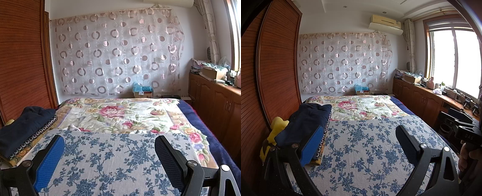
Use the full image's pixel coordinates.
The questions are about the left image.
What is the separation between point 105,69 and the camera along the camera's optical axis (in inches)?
81.38

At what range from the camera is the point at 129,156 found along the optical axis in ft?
1.091

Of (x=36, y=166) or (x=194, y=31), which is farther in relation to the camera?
(x=194, y=31)

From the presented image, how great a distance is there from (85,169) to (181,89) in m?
2.081

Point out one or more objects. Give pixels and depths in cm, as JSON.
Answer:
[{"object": "cardboard box", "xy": [143, 90], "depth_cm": 194.8}]

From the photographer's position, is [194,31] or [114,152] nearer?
[114,152]

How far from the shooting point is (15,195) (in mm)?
160

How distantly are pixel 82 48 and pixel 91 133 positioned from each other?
1864 mm

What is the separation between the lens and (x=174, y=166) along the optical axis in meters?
0.078

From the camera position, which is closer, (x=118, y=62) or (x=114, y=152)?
(x=114, y=152)

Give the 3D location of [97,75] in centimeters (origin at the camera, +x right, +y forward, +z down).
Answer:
(-37.7, 210.5, -36.5)

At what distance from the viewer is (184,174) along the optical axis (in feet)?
0.217

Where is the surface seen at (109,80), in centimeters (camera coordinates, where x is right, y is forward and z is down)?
(-18.4, 211.5, -27.3)

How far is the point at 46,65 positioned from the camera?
1.215 meters

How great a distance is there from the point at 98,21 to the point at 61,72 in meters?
1.076

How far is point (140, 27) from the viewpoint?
181.5cm

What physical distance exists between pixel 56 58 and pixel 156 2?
193.9 cm

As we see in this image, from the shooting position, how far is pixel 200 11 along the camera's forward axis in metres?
1.553
